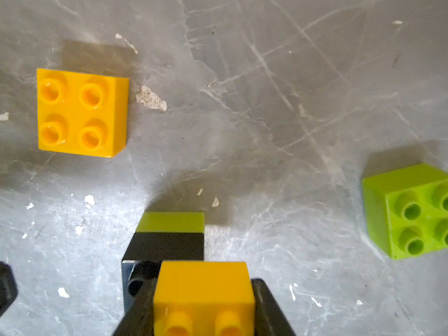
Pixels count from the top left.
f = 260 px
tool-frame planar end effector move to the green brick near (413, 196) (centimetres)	9.2 to the right; 1.7 up
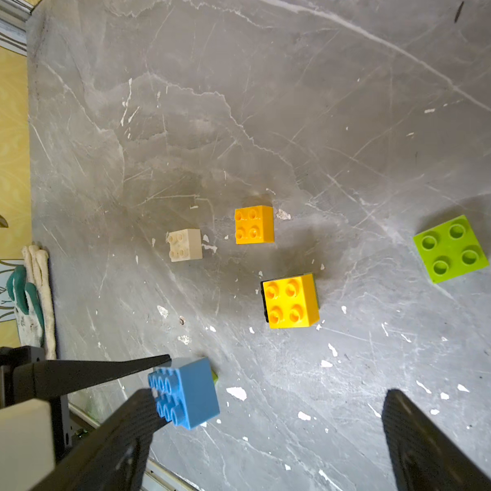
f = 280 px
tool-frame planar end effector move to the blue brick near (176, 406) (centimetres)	5.4 to the left; 6.8 down
